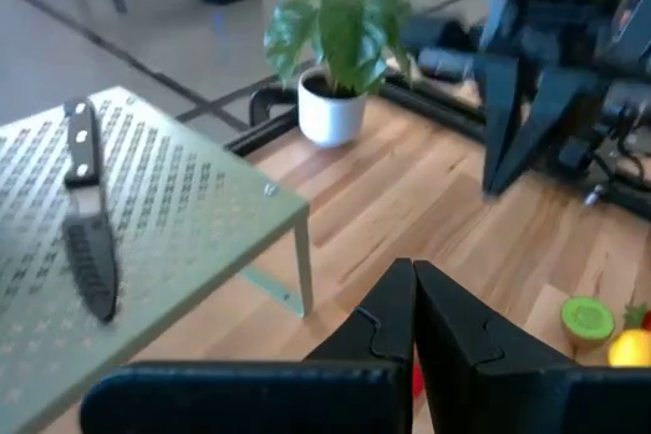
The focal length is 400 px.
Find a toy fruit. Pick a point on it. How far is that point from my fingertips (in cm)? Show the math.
Where the fingertips would meet: pixel (409, 283), depth ≈ 11.0 cm
Toy fruit: pixel (586, 316), depth ≈ 39.2 cm
Ahead = object depth - fingertip depth = 39.2 - 11.0 = 28.2 cm
Right of the fingertips ≈ 20.1 cm
Down from the fingertips ≈ 8.2 cm
Straight-line distance = √(ahead² + right² + down²) = √(28.2² + 20.1² + 8.2²) = 35.6 cm
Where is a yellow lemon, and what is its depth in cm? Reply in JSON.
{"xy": [636, 347], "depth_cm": 36.8}
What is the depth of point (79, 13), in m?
2.839
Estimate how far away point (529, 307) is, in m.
0.427
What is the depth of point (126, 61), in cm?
245.7
